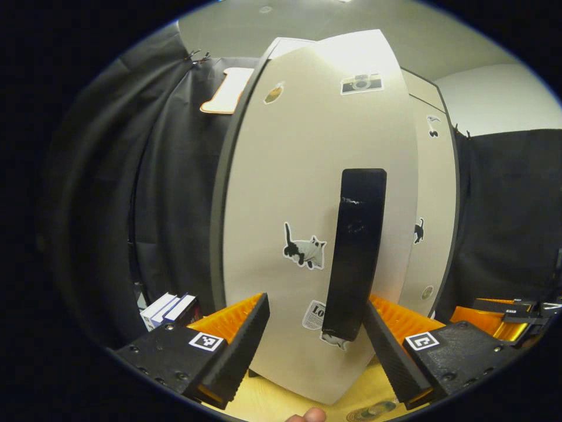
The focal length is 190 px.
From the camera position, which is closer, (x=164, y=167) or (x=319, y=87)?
(x=319, y=87)

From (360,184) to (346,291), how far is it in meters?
0.079

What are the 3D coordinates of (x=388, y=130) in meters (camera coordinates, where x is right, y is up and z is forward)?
(0.074, 0.067, 0.107)

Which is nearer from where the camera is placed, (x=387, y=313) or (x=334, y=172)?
(x=387, y=313)

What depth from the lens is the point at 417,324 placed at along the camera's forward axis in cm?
6.5

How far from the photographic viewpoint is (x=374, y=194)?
9.8 centimetres

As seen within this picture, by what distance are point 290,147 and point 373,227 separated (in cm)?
10.8

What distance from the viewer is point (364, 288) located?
0.100m

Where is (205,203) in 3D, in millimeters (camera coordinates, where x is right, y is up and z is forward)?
(-262, 31, 612)

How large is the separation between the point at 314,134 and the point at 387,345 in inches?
6.91

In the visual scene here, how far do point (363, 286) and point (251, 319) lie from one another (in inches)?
3.00

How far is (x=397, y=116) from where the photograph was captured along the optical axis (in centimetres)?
10.2

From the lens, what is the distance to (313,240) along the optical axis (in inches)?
5.60

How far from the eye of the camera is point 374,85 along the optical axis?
4.38 inches

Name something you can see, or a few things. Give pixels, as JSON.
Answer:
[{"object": "round patterned coaster", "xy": [372, 412]}]

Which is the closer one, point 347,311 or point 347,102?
point 347,311

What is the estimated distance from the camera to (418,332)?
0.059m

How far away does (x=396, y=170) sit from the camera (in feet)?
0.345
